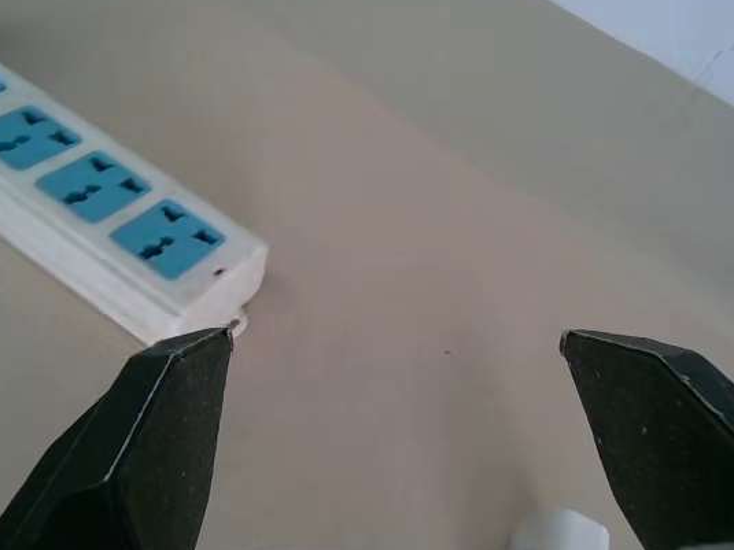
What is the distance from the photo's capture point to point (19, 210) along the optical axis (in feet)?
0.691

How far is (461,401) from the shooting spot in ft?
0.842

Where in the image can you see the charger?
(559,538)

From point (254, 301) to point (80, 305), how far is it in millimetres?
77

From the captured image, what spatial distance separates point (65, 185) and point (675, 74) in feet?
1.928

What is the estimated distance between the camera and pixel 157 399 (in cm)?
6.7

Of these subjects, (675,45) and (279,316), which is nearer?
(279,316)

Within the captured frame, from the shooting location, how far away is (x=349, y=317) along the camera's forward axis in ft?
0.902

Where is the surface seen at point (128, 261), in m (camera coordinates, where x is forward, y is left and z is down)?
(0.205, 0.091, -0.005)

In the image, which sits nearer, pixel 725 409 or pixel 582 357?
pixel 725 409

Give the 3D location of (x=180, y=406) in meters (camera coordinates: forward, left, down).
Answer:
(0.075, 0.026, 0.019)

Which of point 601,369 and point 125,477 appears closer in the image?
point 125,477

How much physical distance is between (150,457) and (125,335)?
18.0 centimetres

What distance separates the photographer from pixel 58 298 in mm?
228

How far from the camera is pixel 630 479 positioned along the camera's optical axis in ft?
0.264

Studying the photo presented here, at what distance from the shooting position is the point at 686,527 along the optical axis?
6.9 centimetres

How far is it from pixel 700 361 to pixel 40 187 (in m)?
0.230

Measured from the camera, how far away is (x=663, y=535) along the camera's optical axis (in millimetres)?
73
